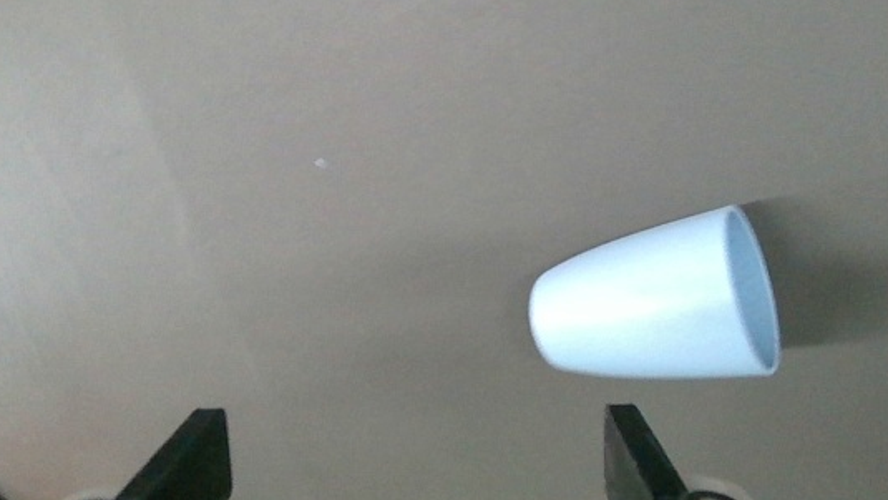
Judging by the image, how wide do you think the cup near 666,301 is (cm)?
roughly 6.9 cm
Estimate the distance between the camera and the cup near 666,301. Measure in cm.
28.2 cm.
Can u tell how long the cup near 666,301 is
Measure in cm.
Somewhere around 11.7 cm.
